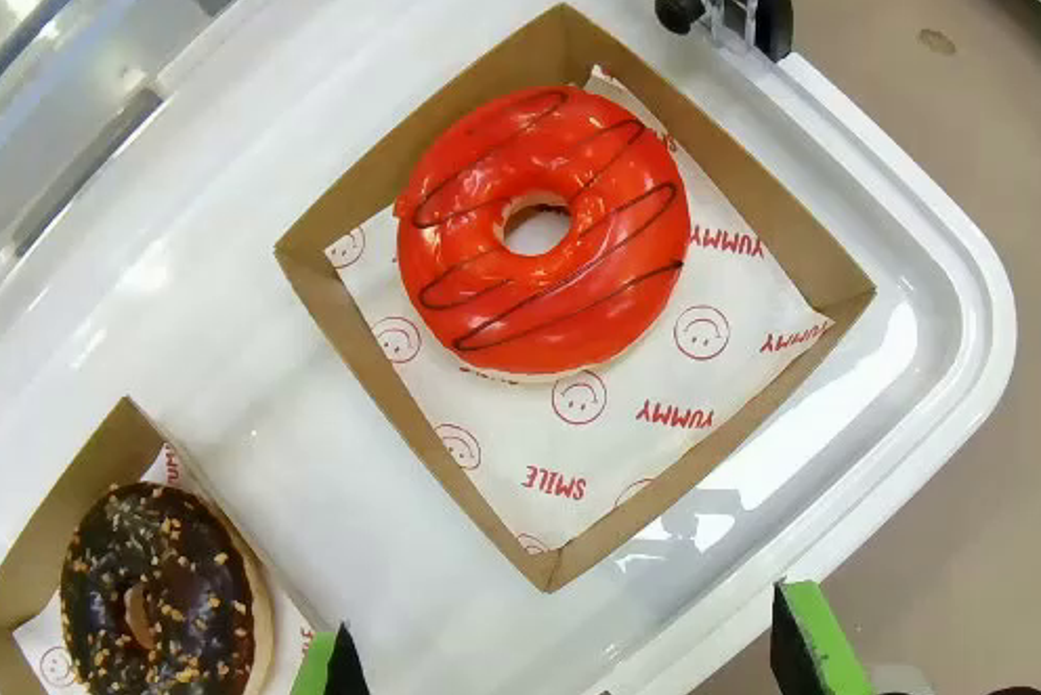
How wide is the red-glazed donut near (565, 309) where the fingers would close on it in inches?
3.5
What is the true 3D distance from the black knob near (681, 7) to the chocolate nut donut near (162, 603) in inches?
9.8
Tell me the distance from the camera to the red-glazed donut near (565, 309). Use inches.
8.5
